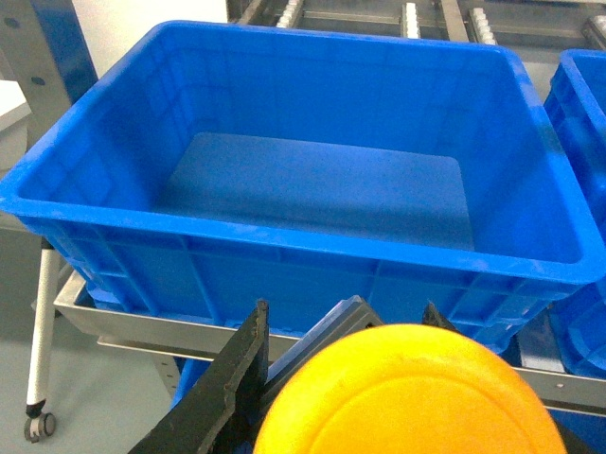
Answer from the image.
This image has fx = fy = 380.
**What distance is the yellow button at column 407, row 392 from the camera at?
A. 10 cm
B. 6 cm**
B. 6 cm

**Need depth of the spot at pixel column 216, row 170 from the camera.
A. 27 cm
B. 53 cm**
B. 53 cm

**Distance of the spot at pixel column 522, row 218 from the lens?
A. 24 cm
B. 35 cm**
B. 35 cm

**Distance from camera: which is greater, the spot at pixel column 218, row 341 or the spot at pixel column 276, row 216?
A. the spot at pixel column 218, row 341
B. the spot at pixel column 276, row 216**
B. the spot at pixel column 276, row 216

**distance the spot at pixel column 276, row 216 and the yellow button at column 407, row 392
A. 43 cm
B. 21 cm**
A. 43 cm

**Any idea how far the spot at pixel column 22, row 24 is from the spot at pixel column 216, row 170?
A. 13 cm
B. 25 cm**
B. 25 cm

